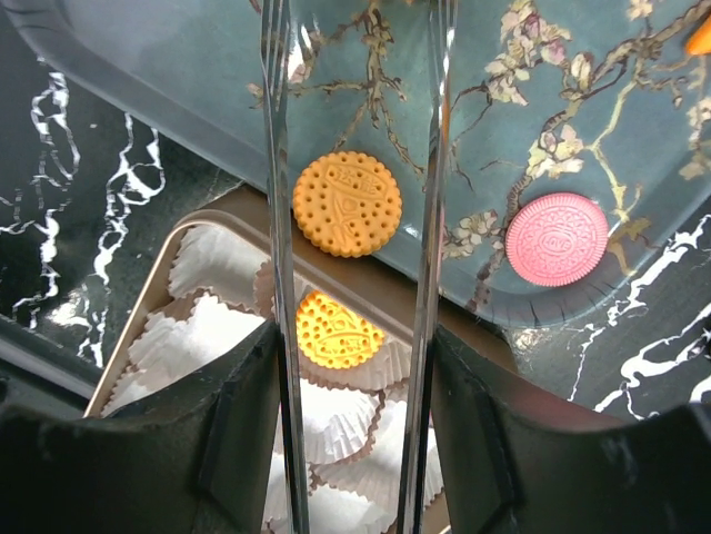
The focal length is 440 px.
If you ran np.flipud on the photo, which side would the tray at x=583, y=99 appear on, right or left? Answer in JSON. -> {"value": "right"}
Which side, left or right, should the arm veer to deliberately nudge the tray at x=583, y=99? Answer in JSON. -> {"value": "right"}
